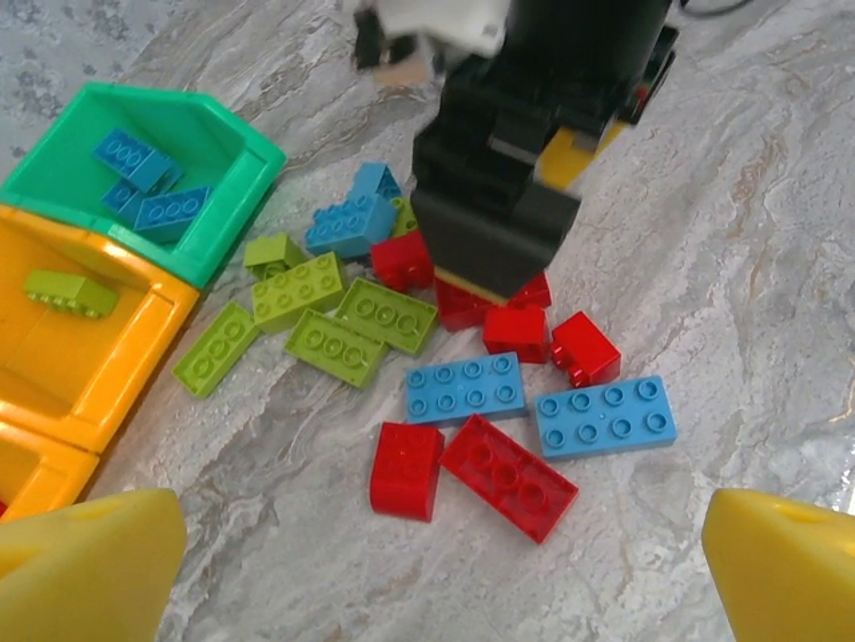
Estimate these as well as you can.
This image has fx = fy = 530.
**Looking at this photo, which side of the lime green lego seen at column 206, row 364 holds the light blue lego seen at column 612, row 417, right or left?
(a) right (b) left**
(a) right

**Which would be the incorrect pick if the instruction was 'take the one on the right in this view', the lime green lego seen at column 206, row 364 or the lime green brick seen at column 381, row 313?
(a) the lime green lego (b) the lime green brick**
(a) the lime green lego

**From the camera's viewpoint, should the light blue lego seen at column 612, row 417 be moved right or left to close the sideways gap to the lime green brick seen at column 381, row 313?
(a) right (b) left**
(b) left

